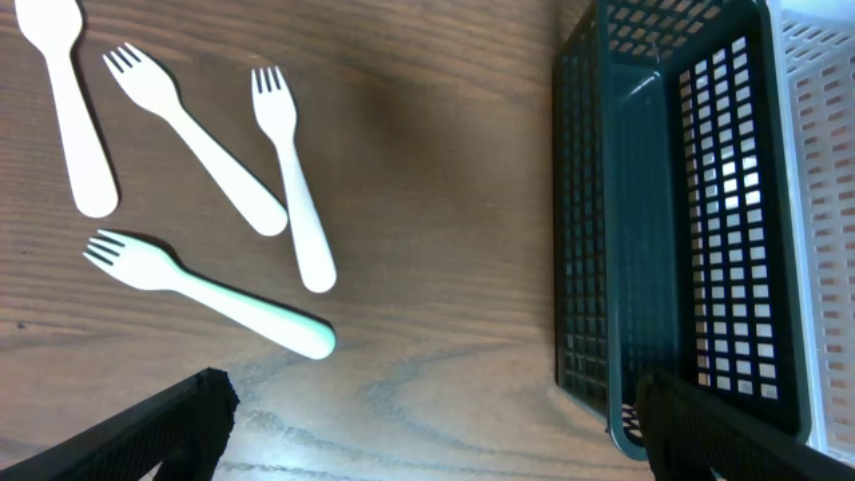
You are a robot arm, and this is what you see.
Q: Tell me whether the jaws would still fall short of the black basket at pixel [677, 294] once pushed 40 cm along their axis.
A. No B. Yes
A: A. No
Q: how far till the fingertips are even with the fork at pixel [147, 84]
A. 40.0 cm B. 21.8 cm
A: B. 21.8 cm
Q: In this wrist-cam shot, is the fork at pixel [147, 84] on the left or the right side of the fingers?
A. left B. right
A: A. left
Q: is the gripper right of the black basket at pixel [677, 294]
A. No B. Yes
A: A. No
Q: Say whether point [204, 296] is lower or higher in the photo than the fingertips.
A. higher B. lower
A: A. higher
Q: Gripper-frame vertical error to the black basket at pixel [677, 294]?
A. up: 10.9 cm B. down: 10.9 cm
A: B. down: 10.9 cm
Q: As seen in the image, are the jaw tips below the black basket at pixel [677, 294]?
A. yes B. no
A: A. yes
